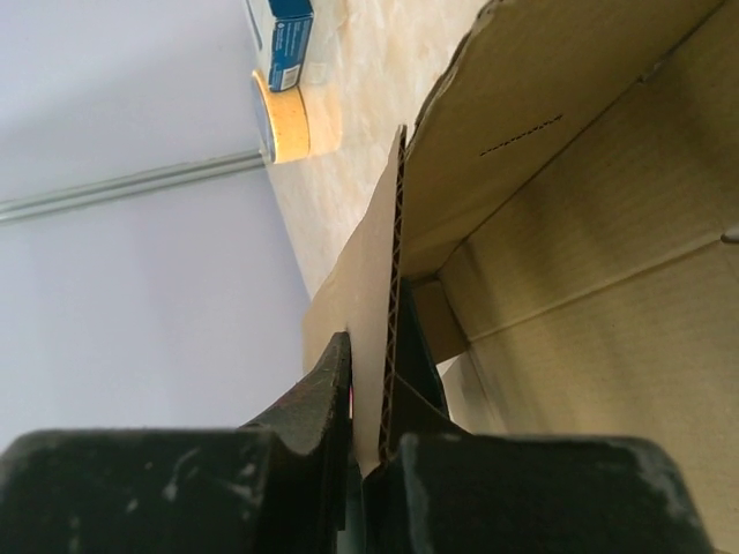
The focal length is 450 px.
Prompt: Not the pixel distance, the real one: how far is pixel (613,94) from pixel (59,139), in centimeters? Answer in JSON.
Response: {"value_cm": 80.2}

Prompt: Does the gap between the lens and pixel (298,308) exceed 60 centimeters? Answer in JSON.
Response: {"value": true}

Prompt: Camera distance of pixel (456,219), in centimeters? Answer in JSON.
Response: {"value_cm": 18.7}

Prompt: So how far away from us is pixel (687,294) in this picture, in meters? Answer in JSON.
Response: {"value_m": 0.129}

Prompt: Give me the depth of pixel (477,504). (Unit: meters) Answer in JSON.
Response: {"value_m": 0.031}

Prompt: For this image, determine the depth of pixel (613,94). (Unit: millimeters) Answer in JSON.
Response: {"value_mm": 125}

